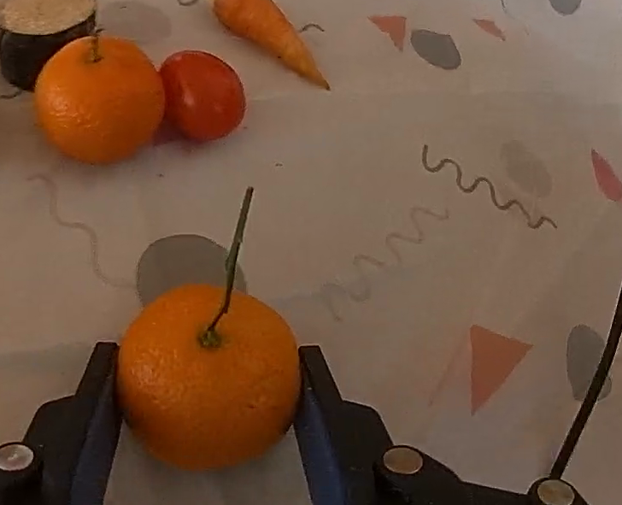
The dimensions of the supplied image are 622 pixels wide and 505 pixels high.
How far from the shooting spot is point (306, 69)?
0.667 ft

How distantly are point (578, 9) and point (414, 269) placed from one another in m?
0.289

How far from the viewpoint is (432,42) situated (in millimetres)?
257

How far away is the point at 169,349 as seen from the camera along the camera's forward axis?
0.098 m

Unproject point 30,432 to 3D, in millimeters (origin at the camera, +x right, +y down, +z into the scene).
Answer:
(-46, 32, 77)

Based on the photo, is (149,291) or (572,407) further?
(572,407)

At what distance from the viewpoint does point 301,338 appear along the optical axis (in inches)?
5.69

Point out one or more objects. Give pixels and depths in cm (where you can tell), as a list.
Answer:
- patterned tablecloth (381, 181): 18.9 cm
- red tomato (203, 96): 15.3 cm
- long stem (234, 261)
- carrot (267, 29): 19.9 cm

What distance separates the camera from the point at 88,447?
0.260 feet

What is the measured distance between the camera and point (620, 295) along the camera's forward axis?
8.19 inches

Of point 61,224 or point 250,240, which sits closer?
point 61,224

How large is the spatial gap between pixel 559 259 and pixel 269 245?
0.126 meters

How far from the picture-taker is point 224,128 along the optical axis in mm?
162

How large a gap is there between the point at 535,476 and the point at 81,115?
0.174 metres

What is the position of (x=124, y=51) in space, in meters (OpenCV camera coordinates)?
(-0.052, -0.058, 0.136)

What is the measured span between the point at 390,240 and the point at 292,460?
8.2 cm

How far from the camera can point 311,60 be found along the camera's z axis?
0.667 ft

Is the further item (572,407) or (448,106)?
(448,106)
